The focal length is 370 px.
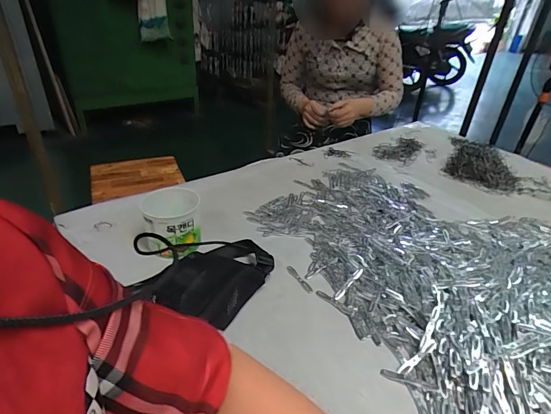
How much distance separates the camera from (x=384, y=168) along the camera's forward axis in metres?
1.005

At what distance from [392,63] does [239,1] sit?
66.4cm

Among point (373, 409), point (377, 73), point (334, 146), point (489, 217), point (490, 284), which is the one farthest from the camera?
point (377, 73)

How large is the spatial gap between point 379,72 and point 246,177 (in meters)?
0.639

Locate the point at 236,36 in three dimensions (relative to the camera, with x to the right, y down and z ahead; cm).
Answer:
(-16.3, -71.3, 153.4)

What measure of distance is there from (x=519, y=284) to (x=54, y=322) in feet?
2.036

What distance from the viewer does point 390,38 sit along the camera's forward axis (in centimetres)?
118.8

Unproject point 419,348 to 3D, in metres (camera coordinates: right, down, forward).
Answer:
(0.192, 0.189, 0.490)

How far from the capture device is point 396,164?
1.030 m

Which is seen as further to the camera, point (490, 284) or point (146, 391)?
point (490, 284)

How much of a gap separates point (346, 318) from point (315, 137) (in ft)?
2.836

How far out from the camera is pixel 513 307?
0.519m

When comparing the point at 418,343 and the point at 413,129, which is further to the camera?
the point at 413,129

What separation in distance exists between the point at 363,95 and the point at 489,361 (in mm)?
1007

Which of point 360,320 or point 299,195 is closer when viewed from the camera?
point 360,320

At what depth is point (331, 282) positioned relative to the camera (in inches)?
23.79

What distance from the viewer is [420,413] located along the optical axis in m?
0.433

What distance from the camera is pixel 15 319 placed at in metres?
0.174

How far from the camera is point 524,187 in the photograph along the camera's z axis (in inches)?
37.32

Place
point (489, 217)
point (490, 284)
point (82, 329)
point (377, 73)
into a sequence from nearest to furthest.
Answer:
point (82, 329) < point (490, 284) < point (489, 217) < point (377, 73)

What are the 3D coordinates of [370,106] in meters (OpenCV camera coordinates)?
(0.317, -0.335, 1.217)

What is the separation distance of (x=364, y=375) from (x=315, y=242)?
270 millimetres

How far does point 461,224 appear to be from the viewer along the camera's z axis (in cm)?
78.2
